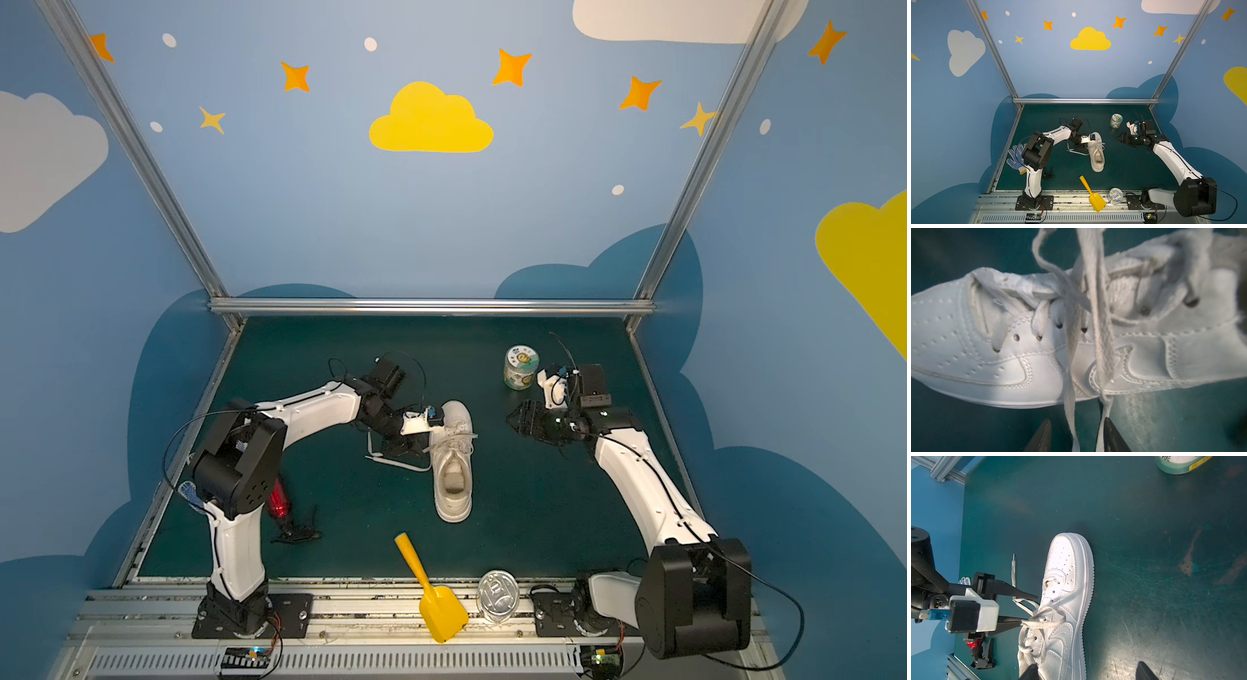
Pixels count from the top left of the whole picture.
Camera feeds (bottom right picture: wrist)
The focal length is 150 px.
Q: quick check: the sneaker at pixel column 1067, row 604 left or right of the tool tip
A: left
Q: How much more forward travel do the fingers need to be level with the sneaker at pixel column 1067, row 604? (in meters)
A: 0.128
